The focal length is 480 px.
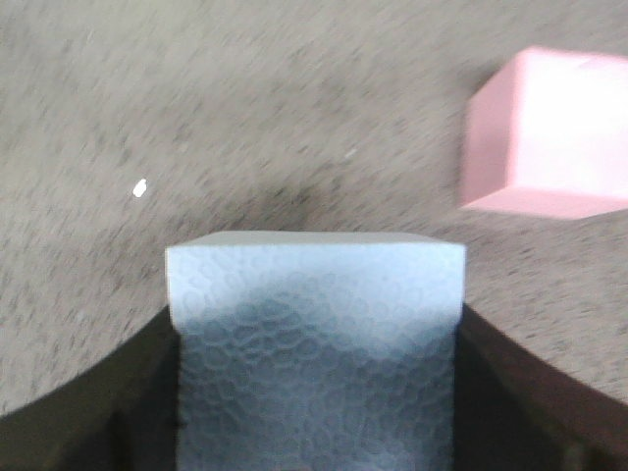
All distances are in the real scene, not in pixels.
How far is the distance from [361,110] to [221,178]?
0.278 feet

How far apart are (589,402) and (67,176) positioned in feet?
0.830

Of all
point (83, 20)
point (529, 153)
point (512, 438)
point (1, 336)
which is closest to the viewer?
point (512, 438)

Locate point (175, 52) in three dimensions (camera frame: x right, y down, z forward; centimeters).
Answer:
(-7.6, -8.8, 26.4)

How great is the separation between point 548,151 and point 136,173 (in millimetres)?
198

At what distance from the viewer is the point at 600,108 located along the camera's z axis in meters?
0.205

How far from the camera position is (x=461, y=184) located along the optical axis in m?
0.259

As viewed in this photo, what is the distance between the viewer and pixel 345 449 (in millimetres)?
95

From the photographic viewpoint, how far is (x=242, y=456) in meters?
0.094

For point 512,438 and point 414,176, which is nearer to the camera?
point 512,438

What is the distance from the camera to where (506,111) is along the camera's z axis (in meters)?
0.214

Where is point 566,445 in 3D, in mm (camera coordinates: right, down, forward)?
(32, 29, 61)

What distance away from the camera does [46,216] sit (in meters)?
0.250

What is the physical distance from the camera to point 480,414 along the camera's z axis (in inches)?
3.36

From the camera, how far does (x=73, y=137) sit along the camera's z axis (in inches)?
10.07

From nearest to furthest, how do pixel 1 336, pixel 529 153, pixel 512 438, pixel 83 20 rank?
pixel 512 438 < pixel 529 153 < pixel 1 336 < pixel 83 20

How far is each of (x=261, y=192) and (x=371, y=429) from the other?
173 millimetres

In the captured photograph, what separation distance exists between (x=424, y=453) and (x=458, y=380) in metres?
0.017

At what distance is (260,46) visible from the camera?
0.873ft

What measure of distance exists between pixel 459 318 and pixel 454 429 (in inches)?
0.86

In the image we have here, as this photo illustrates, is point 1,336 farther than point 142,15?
No

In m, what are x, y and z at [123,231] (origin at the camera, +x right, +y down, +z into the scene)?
(-0.099, 0.009, 0.250)

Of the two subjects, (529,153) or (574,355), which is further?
(574,355)
